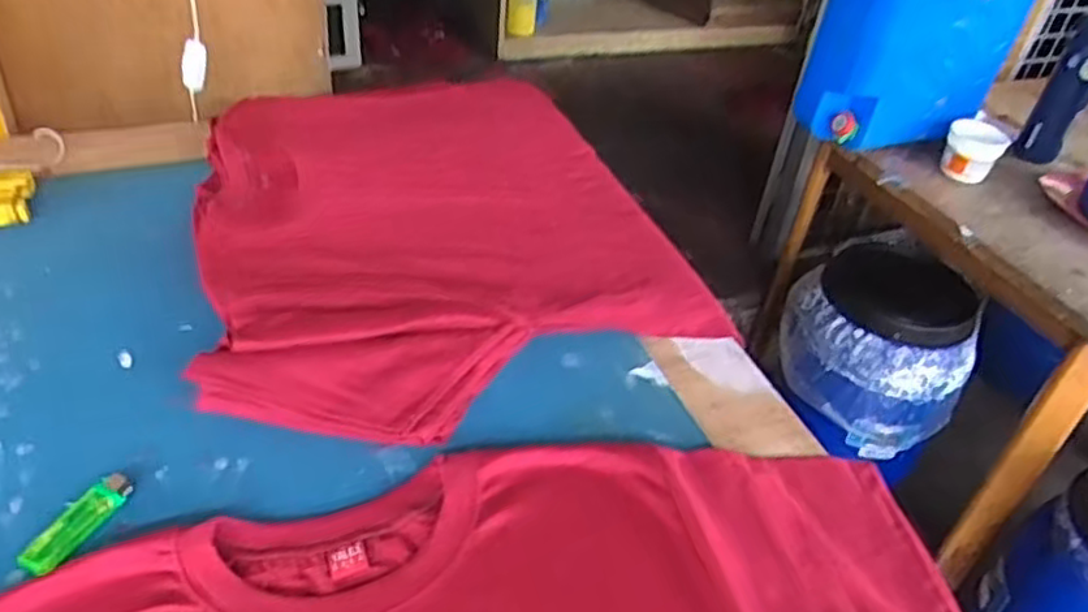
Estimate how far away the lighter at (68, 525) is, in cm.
55.1
